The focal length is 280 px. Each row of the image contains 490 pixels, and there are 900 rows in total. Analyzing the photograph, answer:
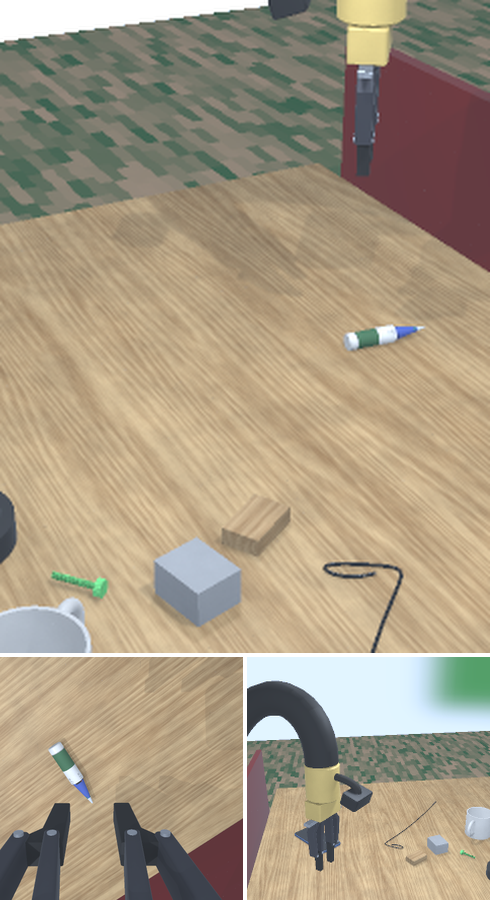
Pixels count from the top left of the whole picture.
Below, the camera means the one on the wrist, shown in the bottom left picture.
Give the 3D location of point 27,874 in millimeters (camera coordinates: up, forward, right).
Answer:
(-138, 384, -135)

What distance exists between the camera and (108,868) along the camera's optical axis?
1.310ft

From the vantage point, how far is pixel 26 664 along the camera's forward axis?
300mm

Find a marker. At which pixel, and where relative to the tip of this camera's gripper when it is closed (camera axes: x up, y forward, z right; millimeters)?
(69, 768), offset (32, 161, -44)

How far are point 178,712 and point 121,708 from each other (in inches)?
2.73

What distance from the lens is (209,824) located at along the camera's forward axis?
39.9 cm

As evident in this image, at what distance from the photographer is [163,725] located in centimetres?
34.5

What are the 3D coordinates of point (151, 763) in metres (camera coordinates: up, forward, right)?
(0.019, 0.359, 0.037)

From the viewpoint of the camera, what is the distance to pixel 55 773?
344mm

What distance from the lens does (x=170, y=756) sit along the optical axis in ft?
1.179

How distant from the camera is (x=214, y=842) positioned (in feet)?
1.514

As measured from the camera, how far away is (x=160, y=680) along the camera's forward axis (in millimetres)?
328
